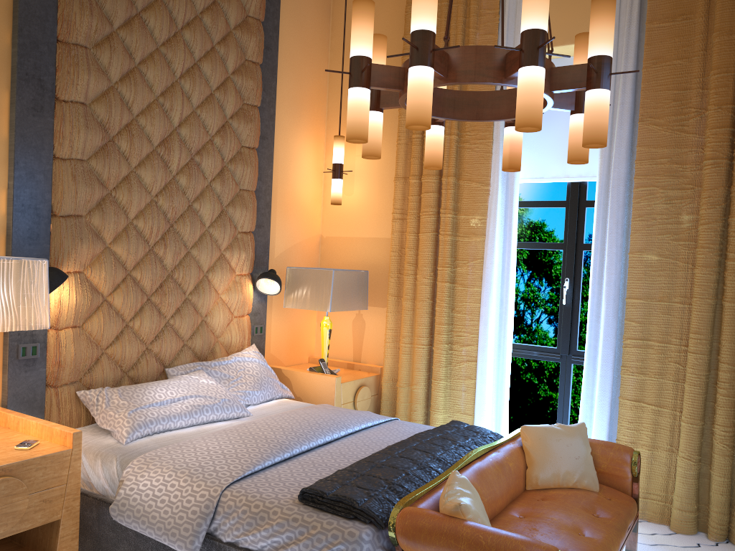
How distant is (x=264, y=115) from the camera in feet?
14.9

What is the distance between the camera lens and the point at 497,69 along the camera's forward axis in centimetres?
227

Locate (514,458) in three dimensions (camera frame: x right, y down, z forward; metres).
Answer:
(0.73, 0.84, 3.14)

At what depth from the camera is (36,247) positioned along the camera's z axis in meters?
3.18

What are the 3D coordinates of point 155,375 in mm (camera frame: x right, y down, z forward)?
(-1269, 519, 3808)

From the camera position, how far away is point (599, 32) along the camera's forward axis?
7.47 feet

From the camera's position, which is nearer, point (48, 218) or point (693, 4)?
point (48, 218)

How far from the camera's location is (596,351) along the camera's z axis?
4.08 m

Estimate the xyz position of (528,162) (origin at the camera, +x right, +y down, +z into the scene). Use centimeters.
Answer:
(117, -91, 460)

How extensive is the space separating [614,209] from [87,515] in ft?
11.1

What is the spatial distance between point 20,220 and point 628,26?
3.63 metres

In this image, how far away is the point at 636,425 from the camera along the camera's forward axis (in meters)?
3.90

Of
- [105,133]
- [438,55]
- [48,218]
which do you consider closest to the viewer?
[438,55]

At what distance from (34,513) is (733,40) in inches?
166

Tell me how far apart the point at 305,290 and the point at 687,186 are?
8.29ft

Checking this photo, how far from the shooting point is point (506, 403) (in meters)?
4.39

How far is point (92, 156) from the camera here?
134 inches

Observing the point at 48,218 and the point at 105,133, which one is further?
the point at 105,133

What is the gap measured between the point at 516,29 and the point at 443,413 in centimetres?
269

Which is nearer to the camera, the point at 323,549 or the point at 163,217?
the point at 323,549

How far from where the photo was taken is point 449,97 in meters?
2.84

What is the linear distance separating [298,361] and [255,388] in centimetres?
111

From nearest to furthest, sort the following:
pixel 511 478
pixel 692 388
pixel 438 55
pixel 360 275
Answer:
pixel 438 55
pixel 511 478
pixel 692 388
pixel 360 275
